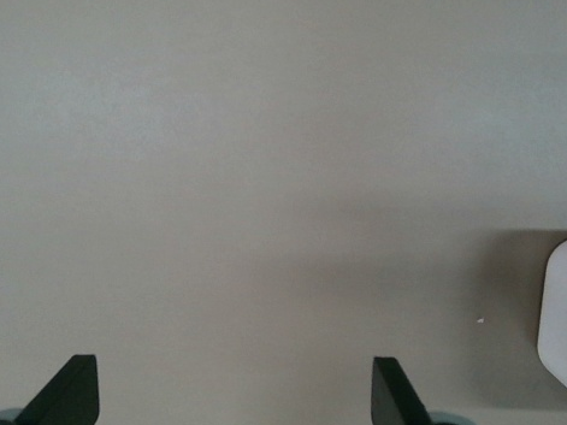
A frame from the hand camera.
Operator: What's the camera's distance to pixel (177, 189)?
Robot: 61.1 cm
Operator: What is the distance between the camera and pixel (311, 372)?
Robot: 65.2 cm
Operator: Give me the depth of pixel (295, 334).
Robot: 64.3 cm
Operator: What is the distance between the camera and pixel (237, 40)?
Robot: 59.0 cm
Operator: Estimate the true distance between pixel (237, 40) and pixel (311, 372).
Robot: 45.7 cm
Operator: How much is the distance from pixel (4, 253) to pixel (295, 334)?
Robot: 41.0 cm
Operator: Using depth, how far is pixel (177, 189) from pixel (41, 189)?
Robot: 18.1 cm
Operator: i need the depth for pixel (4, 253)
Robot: 61.1 cm
